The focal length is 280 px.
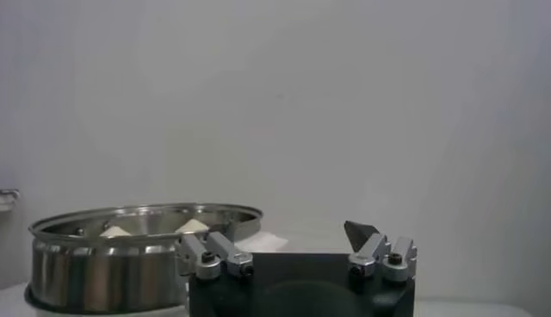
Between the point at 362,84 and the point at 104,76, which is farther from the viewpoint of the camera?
the point at 104,76

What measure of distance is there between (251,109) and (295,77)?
0.128 meters

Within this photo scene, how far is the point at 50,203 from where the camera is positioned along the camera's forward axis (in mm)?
764

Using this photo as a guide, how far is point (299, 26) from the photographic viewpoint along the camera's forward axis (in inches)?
26.00

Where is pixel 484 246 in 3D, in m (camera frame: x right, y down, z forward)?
(0.429, 0.181, 0.582)

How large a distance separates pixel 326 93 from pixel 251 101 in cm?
17.9

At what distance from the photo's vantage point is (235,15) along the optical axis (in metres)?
0.689

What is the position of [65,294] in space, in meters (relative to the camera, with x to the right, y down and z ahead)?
(-0.210, 0.132, 0.275)

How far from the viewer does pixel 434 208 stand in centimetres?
60.0

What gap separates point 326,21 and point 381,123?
26.8 centimetres

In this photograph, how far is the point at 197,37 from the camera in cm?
70.9

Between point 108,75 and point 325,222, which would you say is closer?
point 325,222

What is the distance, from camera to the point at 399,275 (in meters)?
0.146

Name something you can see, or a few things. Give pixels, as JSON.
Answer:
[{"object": "steamer", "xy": [112, 257]}, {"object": "baozi", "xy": [194, 226]}]

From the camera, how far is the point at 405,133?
613 millimetres

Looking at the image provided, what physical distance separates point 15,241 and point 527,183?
126.4 centimetres

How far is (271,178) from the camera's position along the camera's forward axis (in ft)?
2.187
